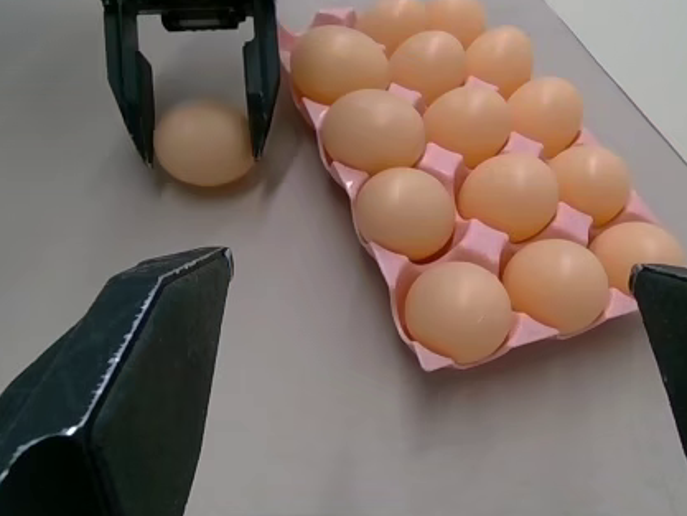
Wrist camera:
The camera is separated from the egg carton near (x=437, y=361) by 9.2 inches.
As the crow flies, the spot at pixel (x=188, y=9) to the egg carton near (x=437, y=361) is 7.6 inches.
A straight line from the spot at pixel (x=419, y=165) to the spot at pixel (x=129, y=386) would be 9.1 inches long.
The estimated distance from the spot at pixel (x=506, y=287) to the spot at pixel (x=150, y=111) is 7.0 inches.
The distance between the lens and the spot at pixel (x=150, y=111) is 11.9 inches.
